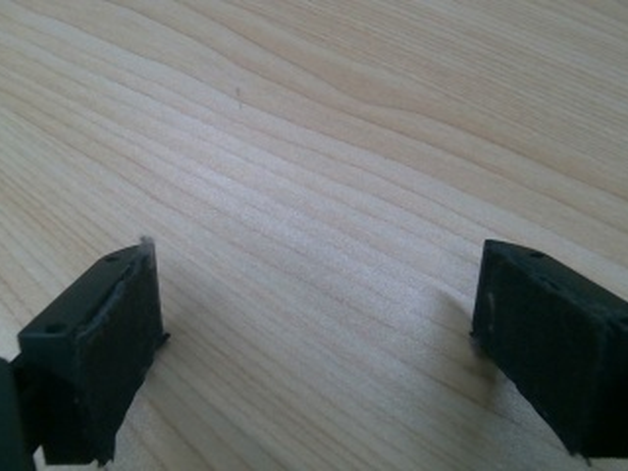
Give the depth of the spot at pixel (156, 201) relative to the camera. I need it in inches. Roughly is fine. Measured from the camera, the spot at pixel (156, 201) is 5 inches away.
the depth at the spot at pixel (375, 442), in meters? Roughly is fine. The estimated depth of the spot at pixel (375, 442) from the camera is 0.10 meters.
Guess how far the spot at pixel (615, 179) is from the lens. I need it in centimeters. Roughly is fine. The distance from the camera to the spot at pixel (615, 179) is 14 centimeters.
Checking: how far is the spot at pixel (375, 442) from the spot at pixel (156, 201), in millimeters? The distance separating the spot at pixel (375, 442) and the spot at pixel (156, 201) is roughly 86 millimeters.
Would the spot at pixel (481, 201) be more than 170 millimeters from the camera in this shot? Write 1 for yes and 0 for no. 0
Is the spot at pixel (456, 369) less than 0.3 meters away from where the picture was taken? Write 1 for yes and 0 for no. 1
